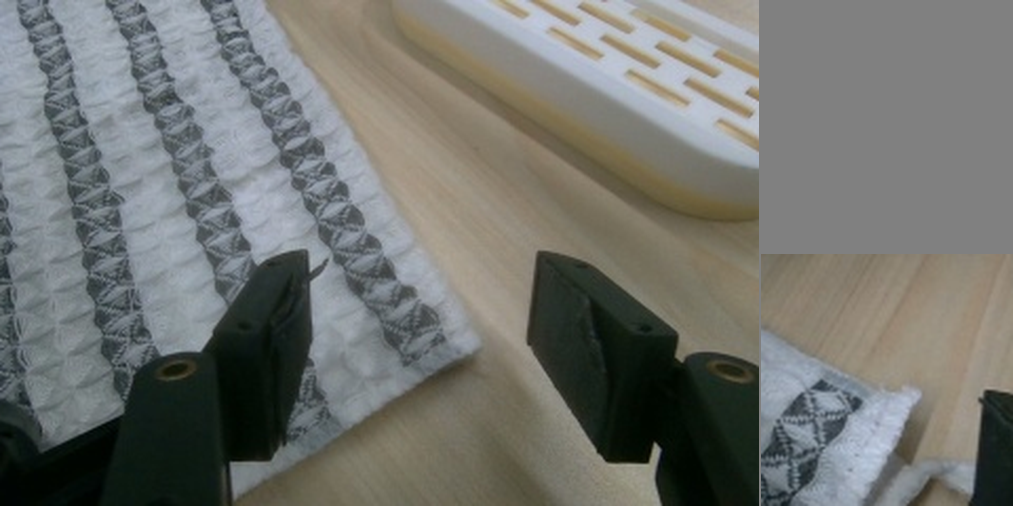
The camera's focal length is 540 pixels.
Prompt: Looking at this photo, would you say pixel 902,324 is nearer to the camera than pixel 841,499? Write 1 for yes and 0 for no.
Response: 0

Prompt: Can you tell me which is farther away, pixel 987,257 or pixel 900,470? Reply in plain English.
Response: Pixel 987,257 is farther.

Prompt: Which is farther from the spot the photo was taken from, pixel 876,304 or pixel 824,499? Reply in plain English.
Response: The more distant is pixel 876,304.

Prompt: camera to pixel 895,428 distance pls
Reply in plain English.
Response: Approximately 11.6 cm.

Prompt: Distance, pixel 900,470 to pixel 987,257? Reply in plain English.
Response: I get 6.4 cm.

